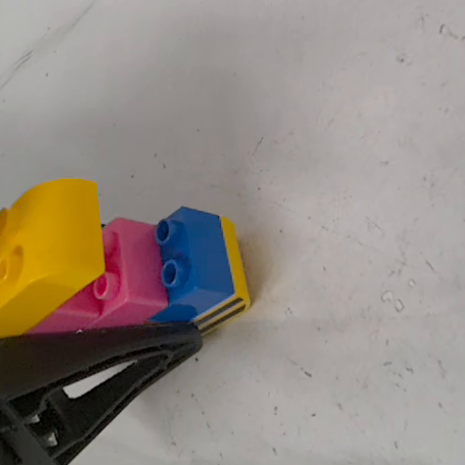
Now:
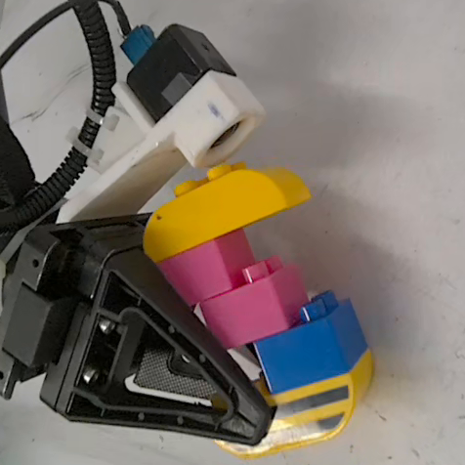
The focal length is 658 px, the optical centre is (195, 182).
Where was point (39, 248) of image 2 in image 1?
moved
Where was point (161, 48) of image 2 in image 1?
moved
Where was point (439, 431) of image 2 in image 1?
[363, 381]
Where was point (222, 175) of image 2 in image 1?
moved
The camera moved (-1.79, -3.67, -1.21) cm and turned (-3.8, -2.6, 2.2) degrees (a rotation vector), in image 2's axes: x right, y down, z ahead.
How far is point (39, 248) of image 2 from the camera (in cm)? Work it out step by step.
Same point in image 1: it moved, so can't triangulate
Depth by eye ≈ 24.7 cm
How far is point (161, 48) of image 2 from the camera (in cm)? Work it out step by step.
Same point in image 1: it moved, so can't triangulate
Depth by eye ≈ 25.5 cm
